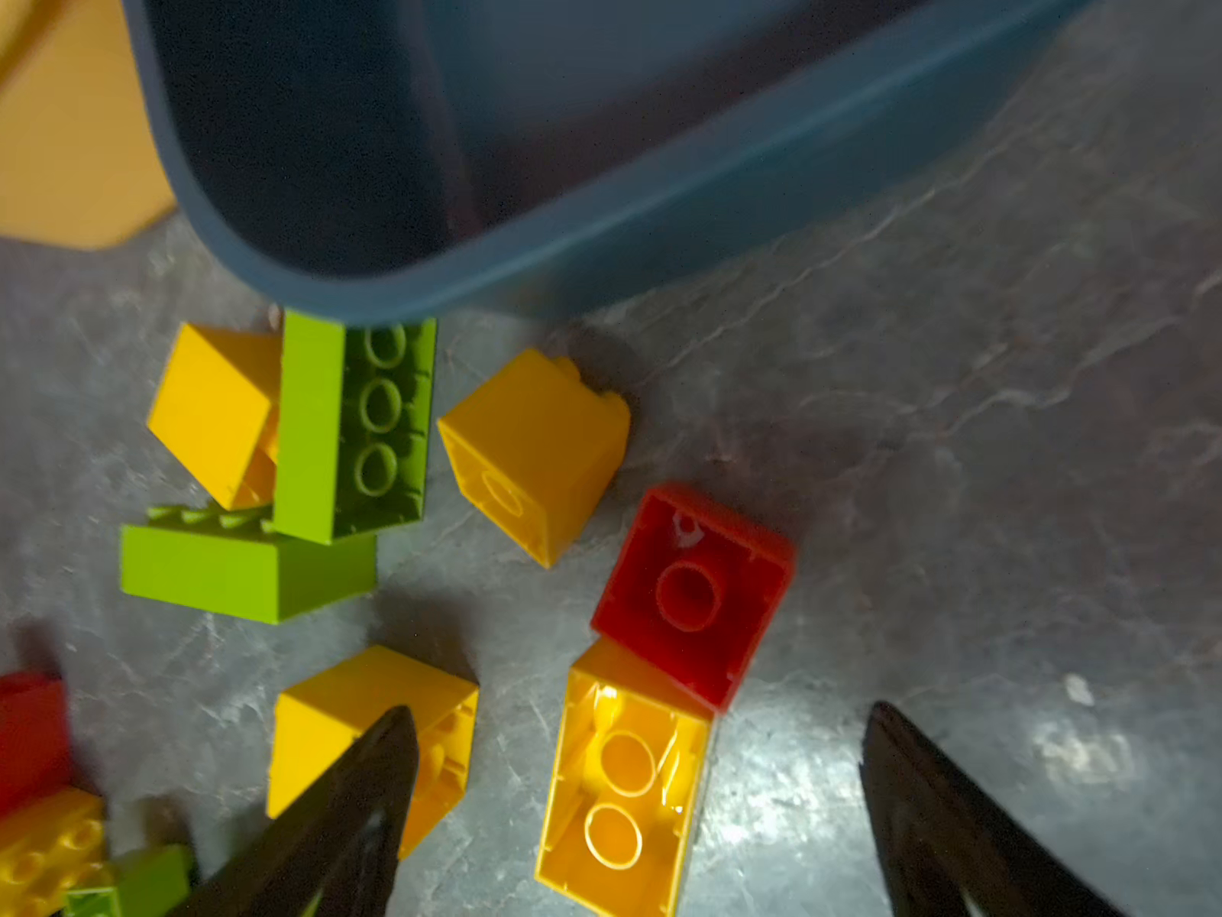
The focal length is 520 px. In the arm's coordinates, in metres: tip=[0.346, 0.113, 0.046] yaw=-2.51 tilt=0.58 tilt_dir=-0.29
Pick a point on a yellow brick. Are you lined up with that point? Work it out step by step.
Yellow brick: pixel (531, 434)
Going straight down, the gripper lands at: (650, 705)
Offset right in the image ≈ -0.026 m
Offset up in the image ≈ 0.052 m
Image right, in the arm's axes = (cos(yaw), sin(yaw)) = (cos(-2.51), sin(-2.51)) = (-0.807, -0.590)
Image up, in the arm's axes = (-sin(yaw), cos(yaw)) = (0.590, -0.807)
Move = offset right * image right + offset up * image up = -0.026 * (-0.807, -0.590) + 0.052 * (0.590, -0.807) = (0.052, -0.027) m
Goal = tip + move = (0.346, 0.113) + (0.052, -0.027) = (0.398, 0.086) m
Length of the move = sqrt(0.052^2 + (-0.027)^2) = 0.059 m
Lined up (within 0.02 m)? 0.059 >= 0.02, so no
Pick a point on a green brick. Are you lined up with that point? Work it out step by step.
Green brick: pixel (211, 558)
Going straight down, the gripper lands at: (650, 705)
Offset right in the image ≈ -0.119 m
Offset up in the image ≈ 0.022 m
Image right, in the arm's axes = (cos(yaw), sin(yaw)) = (cos(-2.51), sin(-2.51)) = (-0.807, -0.590)
Image up, in the arm's axes = (-sin(yaw), cos(yaw)) = (0.590, -0.807)
Move = offset right * image right + offset up * image up = -0.119 * (-0.807, -0.590) + 0.022 * (0.590, -0.807) = (0.109, 0.052) m
Goal = tip + move = (0.346, 0.113) + (0.109, 0.052) = (0.455, 0.165) m
Length of the move = sqrt(0.109^2 + 0.052^2) = 0.121 m
Lined up (within 0.02 m)? 0.121 >= 0.02, so no
